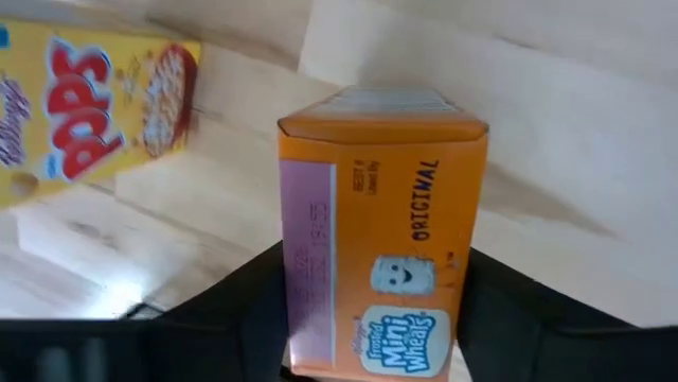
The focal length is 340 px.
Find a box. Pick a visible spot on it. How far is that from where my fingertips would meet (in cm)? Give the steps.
Where the fingertips would meet: pixel (373, 254), depth ≈ 11.0 cm
Box: pixel (385, 148), depth ≈ 6.6 cm
Forward = object depth - fingertip depth = 6.6 - 11.0 = -4.4 cm
Right of the fingertips ≈ -0.2 cm
Down from the fingertips ≈ -2.8 cm
Straight-line distance = sqrt(forward^2 + right^2 + down^2) = sqrt((-4.4)^2 + (-0.2)^2 + (-2.8)^2) = 5.2 cm
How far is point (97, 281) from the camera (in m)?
0.301
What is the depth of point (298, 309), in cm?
8.2
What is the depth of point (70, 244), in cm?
29.5
